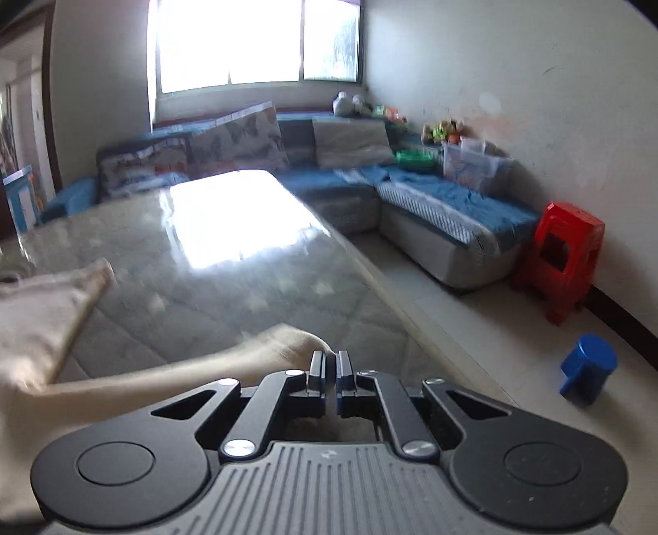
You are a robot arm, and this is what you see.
**Depth reading at point x=210, y=87? Use feet. Tell me briefly.**
It's roughly 7.1 feet from the lens.

**what is distance of the table at x=230, y=230 to the camera
Use feet. Tell me briefly.**
The camera is 1.3 feet from the table at x=230, y=230.

**which is nearer, point x=142, y=243 or point x=191, y=46
Tell me briefly.**
Point x=142, y=243 sits closer.

**Which is at a greater distance from the camera, point x=411, y=196 or point x=315, y=103? Tell me briefly.**
It's point x=315, y=103.

